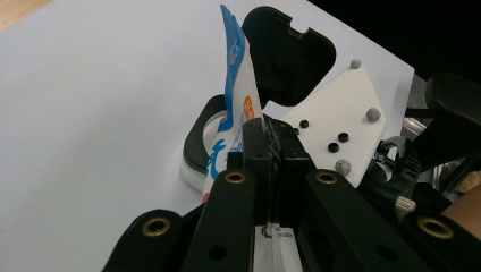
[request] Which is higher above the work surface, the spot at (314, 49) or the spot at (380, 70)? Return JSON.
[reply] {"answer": "spot at (314, 49)"}
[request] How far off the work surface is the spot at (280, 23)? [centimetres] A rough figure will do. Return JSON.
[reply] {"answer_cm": 15}
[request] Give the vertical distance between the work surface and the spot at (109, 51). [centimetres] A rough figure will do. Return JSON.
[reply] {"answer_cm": 0}
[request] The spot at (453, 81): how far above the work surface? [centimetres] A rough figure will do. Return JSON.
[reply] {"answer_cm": 5}
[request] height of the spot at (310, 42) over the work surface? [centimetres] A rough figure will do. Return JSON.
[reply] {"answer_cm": 15}
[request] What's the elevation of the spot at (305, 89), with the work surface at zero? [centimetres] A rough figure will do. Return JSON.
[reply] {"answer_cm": 12}
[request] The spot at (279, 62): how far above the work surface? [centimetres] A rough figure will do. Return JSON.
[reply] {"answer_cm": 13}
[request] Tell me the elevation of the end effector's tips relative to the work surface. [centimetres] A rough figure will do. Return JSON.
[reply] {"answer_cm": 17}
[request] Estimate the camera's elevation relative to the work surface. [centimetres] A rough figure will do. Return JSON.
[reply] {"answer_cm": 27}
